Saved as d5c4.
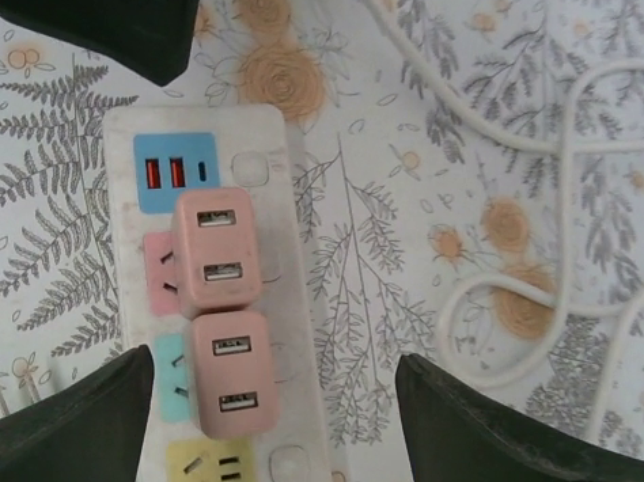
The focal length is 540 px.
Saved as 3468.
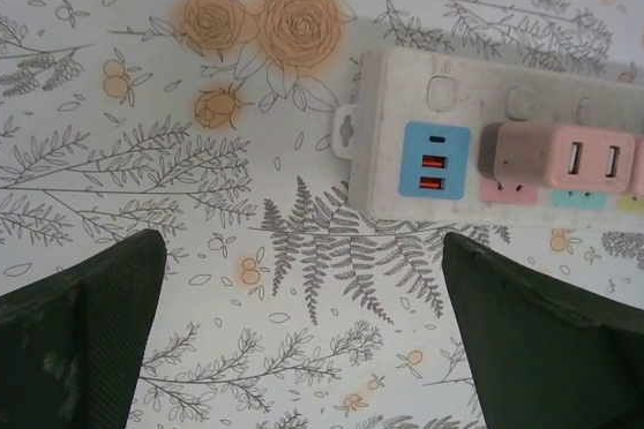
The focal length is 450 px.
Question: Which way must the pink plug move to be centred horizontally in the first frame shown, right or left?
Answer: right

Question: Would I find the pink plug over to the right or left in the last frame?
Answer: right

